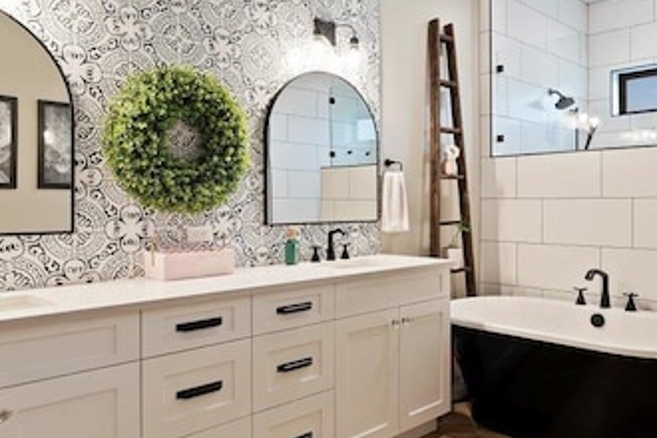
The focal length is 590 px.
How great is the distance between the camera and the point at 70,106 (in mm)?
2243

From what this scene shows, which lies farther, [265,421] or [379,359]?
[379,359]

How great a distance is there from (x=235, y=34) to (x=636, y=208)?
2.33 m

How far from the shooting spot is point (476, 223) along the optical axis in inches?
153

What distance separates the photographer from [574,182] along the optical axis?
3.42 metres

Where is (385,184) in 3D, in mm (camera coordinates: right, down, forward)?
(324, -195, 3204)

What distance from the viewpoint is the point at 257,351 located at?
2199 millimetres

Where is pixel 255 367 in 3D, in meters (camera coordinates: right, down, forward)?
(-0.25, 0.53, 2.20)

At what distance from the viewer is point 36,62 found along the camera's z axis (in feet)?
7.15

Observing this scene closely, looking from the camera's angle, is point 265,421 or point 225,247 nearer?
point 265,421

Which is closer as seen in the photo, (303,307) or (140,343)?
(140,343)

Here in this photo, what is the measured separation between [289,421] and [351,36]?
1947 mm

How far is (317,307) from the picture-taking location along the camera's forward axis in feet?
7.79

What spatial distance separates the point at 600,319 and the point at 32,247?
269 cm

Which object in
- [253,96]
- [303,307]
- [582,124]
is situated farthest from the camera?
[582,124]

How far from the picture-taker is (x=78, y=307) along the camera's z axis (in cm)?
180

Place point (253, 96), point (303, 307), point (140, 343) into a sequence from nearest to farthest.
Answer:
point (140, 343), point (303, 307), point (253, 96)

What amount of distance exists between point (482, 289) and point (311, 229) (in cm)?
149

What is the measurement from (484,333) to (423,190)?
1.01 m

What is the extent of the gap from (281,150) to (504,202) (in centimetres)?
169

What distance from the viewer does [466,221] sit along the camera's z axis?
11.8 ft

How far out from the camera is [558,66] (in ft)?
14.1

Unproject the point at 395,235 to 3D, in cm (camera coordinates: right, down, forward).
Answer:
(40, 9, 338)
